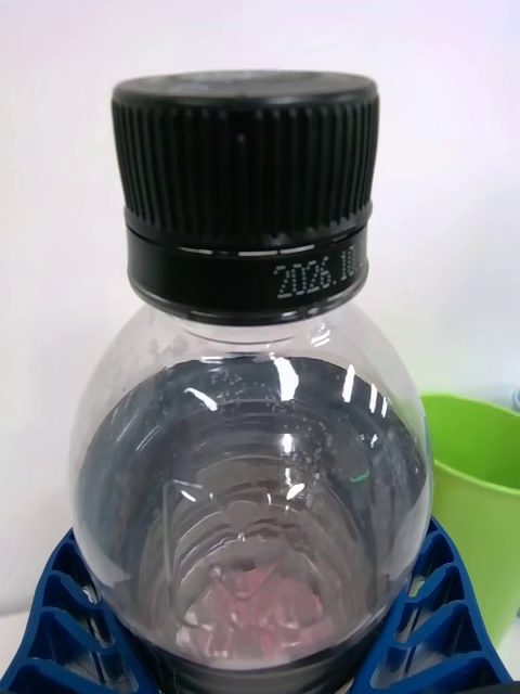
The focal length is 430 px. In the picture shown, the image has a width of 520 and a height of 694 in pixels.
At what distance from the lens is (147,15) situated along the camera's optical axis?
0.929 feet

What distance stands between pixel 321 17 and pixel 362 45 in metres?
0.038

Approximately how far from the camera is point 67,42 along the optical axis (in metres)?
0.277

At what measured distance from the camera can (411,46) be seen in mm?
335

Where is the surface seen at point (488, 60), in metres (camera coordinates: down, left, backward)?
(-0.244, -0.194, -0.356)

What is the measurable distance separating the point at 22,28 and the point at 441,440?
0.503m

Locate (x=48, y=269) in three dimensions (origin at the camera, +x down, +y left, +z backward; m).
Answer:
(-0.060, 0.159, -0.321)

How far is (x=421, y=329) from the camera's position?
439 millimetres

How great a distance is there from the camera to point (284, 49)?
1.025 ft

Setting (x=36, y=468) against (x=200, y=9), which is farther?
(x=36, y=468)

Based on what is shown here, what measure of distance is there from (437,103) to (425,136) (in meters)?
0.026

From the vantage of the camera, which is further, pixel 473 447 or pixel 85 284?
pixel 473 447

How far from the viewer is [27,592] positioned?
0.412 m

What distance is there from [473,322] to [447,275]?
0.069 metres

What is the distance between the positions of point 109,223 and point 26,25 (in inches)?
5.01

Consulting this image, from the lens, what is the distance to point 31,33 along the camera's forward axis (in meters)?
0.270

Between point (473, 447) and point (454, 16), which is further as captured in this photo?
point (473, 447)

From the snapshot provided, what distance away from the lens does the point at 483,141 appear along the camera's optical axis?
0.381m

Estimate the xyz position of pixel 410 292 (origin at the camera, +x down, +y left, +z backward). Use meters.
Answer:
(-0.056, -0.149, -0.418)

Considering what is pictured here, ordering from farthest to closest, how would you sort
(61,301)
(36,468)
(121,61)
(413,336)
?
(413,336) > (36,468) > (61,301) > (121,61)

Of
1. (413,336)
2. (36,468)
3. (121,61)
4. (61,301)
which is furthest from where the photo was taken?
(413,336)

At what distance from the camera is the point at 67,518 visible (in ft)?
1.312

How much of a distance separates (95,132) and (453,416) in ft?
1.400
